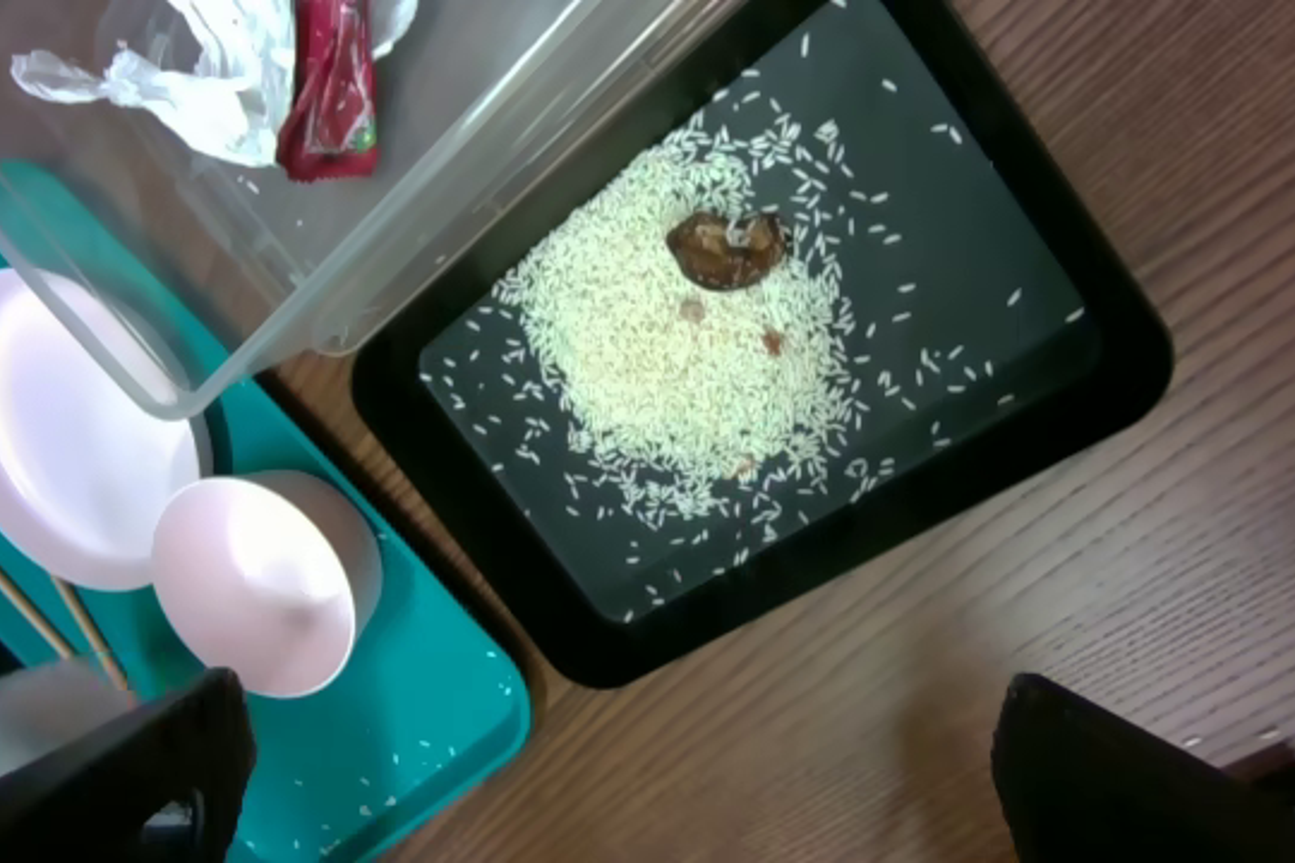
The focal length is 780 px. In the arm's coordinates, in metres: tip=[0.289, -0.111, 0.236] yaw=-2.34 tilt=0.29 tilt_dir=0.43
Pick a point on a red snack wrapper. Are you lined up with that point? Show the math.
Red snack wrapper: pixel (329, 142)
Spot straight below the gripper: (782, 334)
Error right in the image: about -0.187 m
Error up in the image: about 0.074 m
Image right, in the arm's axes = (cos(yaw), sin(yaw)) = (cos(-2.34), sin(-2.34)) = (-0.696, -0.718)
Image up, in the arm's axes = (-sin(yaw), cos(yaw)) = (0.718, -0.696)
Move = error right * image right + error up * image up = -0.187 * (-0.696, -0.718) + 0.074 * (0.718, -0.696) = (0.183, 0.083) m
Target = tip + move = (0.289, -0.111) + (0.183, 0.083) = (0.472, -0.028) m
Distance to move = sqrt(0.183^2 + 0.083^2) = 0.201 m
Lined up (within 0.02 m)? 0.201 >= 0.02, so no
